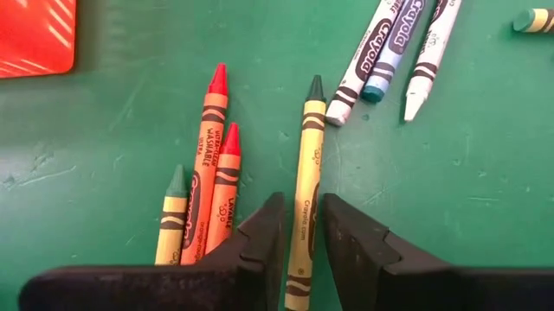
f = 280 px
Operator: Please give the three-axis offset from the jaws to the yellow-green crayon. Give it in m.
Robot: Left: 0.001 meters, up: 0.011 meters, back: 0.001 meters
